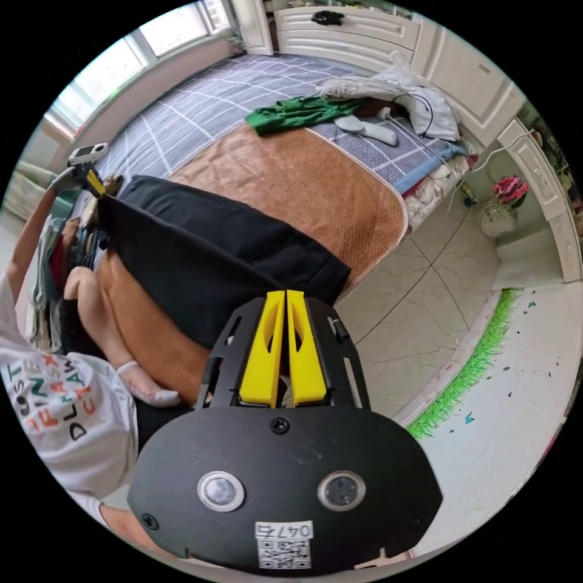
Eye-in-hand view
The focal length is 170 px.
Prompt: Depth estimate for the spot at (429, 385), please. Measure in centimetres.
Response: 115.0 cm

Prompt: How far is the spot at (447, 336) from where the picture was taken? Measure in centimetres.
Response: 116.9 cm

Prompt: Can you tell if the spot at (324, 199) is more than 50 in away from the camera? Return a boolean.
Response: false

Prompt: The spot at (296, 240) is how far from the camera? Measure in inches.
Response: 20.0 in

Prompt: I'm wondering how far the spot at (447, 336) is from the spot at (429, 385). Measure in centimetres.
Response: 46.0 cm

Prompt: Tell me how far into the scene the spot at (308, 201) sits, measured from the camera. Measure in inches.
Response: 20.5 in

